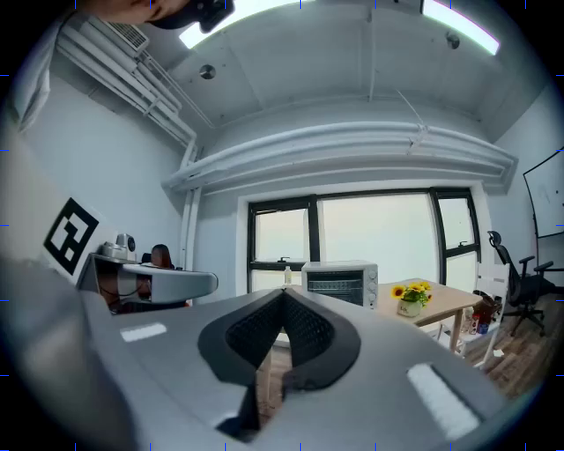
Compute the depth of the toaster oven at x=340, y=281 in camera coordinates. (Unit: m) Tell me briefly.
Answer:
The depth is 0.67 m.
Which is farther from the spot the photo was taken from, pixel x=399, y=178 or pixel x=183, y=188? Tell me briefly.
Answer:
Pixel x=183, y=188, it's more distant.
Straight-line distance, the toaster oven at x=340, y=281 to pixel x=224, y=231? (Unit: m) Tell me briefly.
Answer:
Close to 1.45 m.
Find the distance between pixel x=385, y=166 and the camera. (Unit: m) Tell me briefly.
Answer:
1.19 m or so.
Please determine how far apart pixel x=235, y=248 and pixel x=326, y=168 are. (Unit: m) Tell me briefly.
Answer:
It's about 1.41 m.
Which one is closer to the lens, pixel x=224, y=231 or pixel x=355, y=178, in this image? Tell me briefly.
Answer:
Should be pixel x=355, y=178.
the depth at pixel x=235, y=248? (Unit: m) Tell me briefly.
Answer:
The camera is 1.51 m from pixel x=235, y=248.
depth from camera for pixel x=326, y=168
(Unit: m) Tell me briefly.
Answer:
Maybe 1.39 m.
